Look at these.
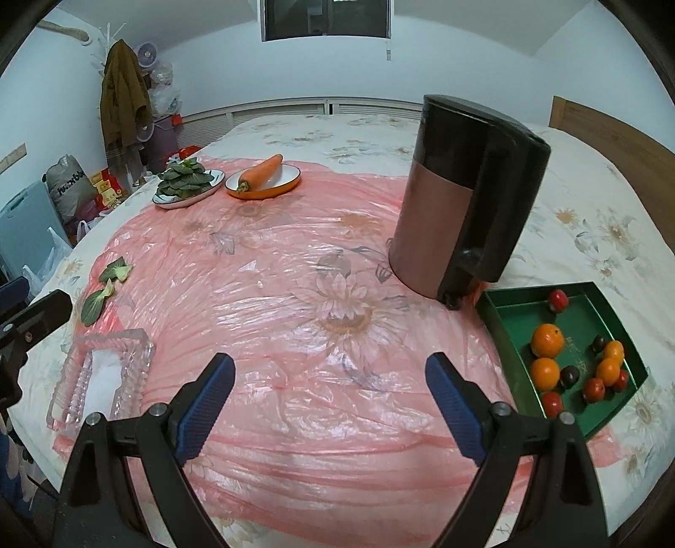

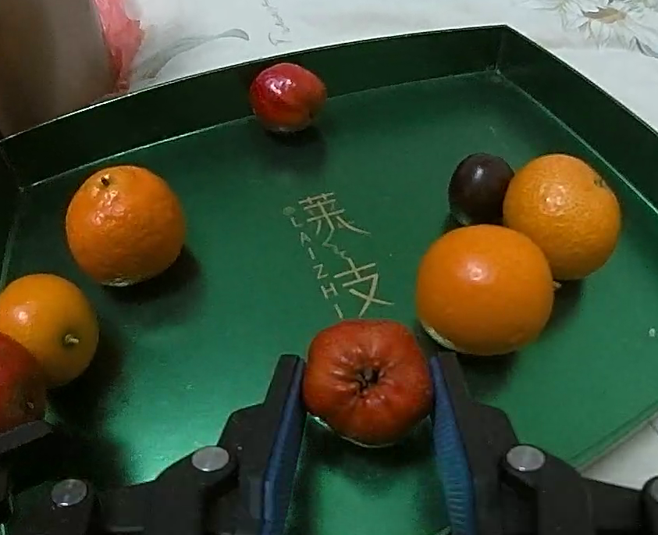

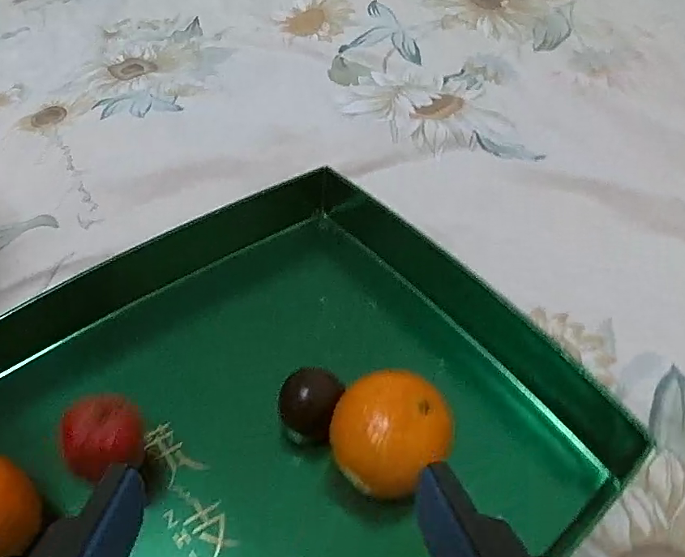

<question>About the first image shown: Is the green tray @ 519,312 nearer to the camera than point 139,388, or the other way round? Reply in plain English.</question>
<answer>Point 139,388, by the look of it.</answer>
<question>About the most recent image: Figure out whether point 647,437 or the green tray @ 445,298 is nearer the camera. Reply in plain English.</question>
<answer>Point 647,437 is closer to the camera.</answer>
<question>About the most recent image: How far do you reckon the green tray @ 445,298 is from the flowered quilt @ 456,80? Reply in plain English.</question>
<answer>~10.0 inches</answer>
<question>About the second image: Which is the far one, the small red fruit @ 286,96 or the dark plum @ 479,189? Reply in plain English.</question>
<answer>Looks like the small red fruit.</answer>
